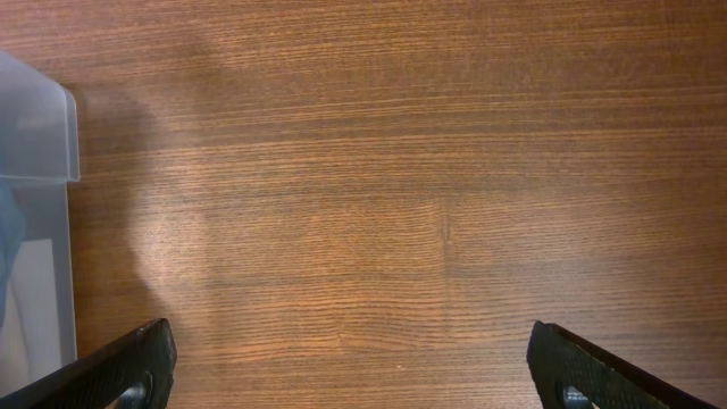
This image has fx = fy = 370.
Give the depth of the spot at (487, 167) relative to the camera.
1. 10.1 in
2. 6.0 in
1
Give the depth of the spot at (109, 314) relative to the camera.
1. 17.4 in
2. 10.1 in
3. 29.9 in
2
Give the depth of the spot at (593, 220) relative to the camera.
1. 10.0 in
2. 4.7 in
1
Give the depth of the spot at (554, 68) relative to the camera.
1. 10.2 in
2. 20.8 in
1
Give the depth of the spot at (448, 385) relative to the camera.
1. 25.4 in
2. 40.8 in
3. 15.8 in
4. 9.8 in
4
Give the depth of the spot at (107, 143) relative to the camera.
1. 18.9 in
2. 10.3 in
2
